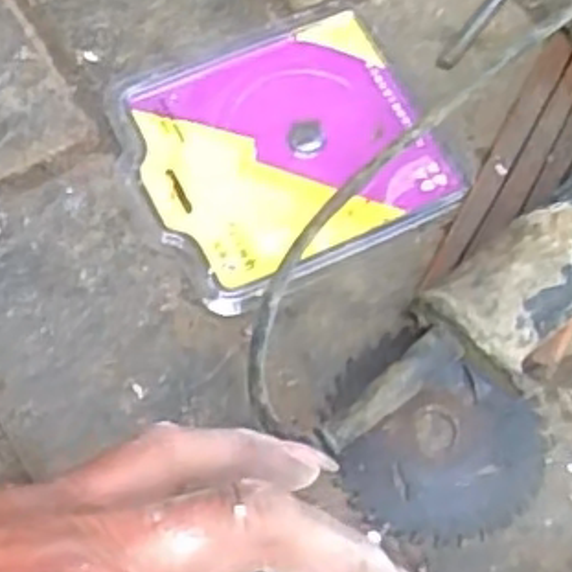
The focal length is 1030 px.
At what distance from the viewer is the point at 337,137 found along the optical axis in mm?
554

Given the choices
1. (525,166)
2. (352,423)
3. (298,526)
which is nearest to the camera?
(298,526)

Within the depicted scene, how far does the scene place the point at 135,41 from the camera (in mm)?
573

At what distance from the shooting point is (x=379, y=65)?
57.9cm

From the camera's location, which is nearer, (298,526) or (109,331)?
(298,526)

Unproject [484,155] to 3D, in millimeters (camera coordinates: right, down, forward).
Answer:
(106, -70, 555)

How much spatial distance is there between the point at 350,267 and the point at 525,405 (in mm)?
109

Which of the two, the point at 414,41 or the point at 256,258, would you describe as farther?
the point at 414,41

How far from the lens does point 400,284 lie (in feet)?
1.737

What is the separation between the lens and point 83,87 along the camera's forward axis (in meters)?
0.560

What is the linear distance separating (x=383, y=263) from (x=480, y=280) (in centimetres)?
11.0

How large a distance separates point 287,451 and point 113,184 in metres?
0.293

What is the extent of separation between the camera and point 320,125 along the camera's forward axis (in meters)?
0.553

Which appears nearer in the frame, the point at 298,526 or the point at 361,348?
the point at 298,526

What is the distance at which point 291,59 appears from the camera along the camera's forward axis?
57.2cm

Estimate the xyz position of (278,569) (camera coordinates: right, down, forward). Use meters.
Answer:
(-0.002, 0.065, 0.240)

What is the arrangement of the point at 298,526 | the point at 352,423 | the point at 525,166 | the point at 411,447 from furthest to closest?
1. the point at 525,166
2. the point at 411,447
3. the point at 352,423
4. the point at 298,526

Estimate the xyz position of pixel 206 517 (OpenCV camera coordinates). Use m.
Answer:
(-0.018, 0.052, 0.233)

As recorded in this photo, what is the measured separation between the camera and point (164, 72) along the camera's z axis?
564 mm

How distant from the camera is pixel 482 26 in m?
0.590

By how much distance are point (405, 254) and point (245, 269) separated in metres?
0.084

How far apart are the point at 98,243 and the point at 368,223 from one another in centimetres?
14.0

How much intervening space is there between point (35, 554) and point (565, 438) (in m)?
0.344
